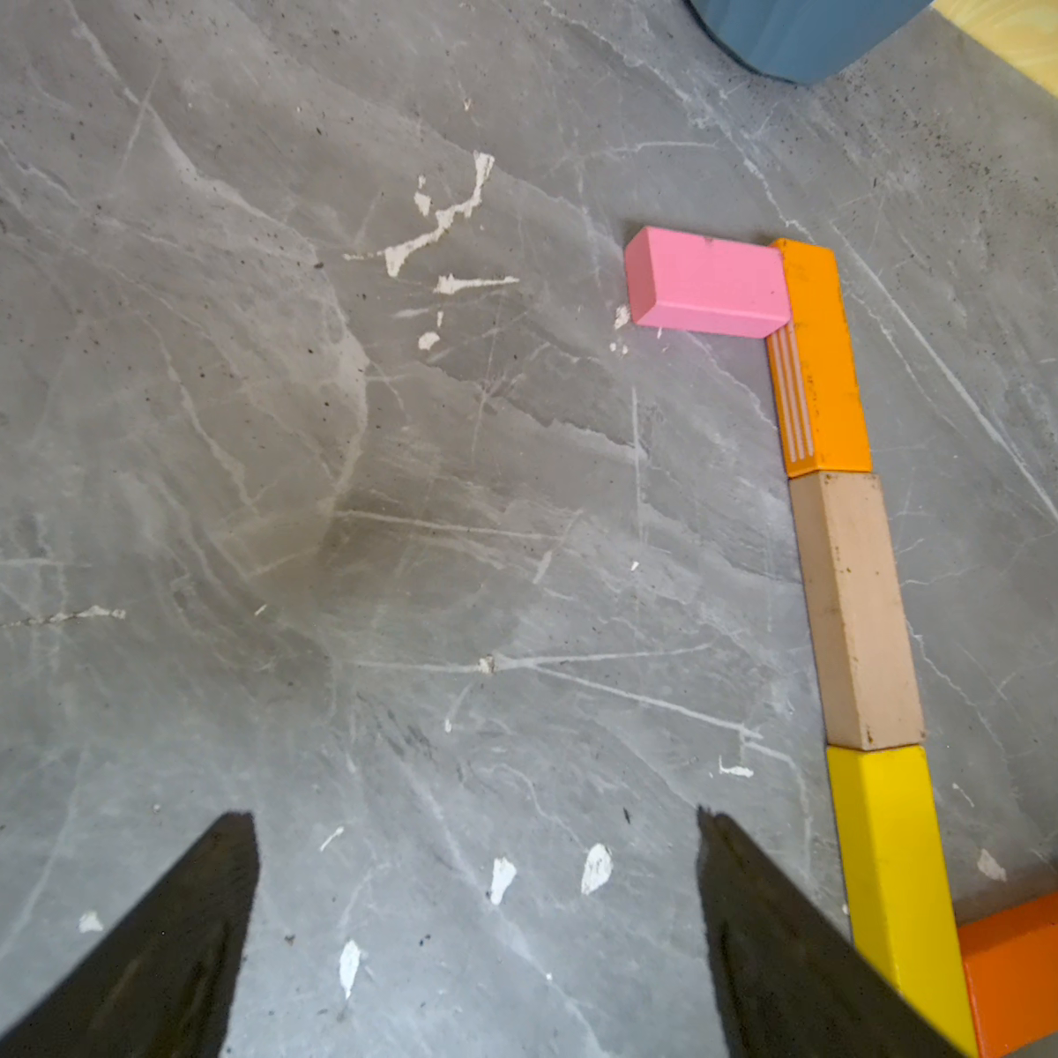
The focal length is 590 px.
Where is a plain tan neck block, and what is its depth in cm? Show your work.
Location: (855, 587)
Opposite edges: (808, 617), (902, 602)
Apparent span = √((902 - 808)² + (617 - 602)²) = 95 px
Physical span ≈ 3.3 cm
Distance = focal length × physical span / apparent span = 590 × 3.3 / 95 = 20.5 cm
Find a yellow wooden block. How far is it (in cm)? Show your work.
Location: (892, 879)
Opposite edges: (848, 910), (949, 892)
Apparent span = √((949 - 848)² + (910 - 892)²) = 103 px
Physical span ≈ 3.3 cm
Distance = focal length × physical span / apparent span = 590 × 3.3 / 103 = 18.9 cm
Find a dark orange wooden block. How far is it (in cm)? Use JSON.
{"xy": [1046, 966], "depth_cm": 20.1}
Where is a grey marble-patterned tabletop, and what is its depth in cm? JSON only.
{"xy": [72, 458], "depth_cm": 14.9}
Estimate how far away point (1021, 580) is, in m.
0.255
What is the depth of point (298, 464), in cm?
16.6
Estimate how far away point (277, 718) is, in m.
0.152
